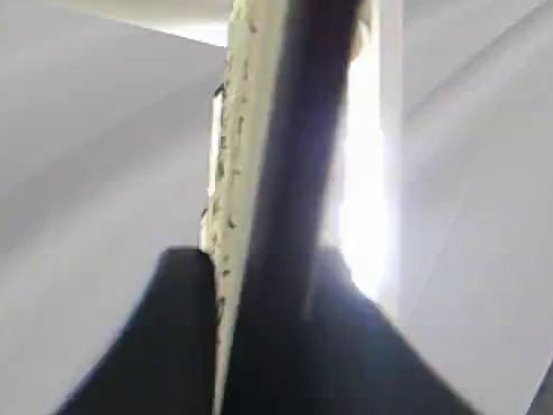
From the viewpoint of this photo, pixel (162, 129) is 1.27 m away.
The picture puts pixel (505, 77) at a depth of 1.26 m.
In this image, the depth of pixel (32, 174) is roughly 1.26 m.
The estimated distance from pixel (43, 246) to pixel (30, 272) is 0.04 m.
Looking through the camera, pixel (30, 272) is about 1.30 m away.
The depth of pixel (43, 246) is 1.29 m.
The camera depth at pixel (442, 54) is 1.23 m.
